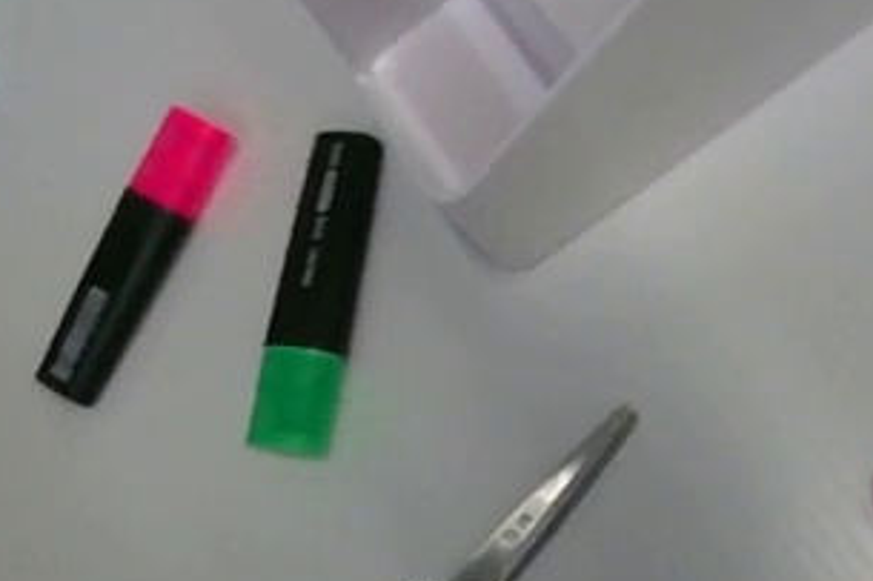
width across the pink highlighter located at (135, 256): 25mm.
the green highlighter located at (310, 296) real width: 24mm.
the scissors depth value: 329mm.
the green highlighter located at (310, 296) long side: 104mm.
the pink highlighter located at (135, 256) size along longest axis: 104mm.
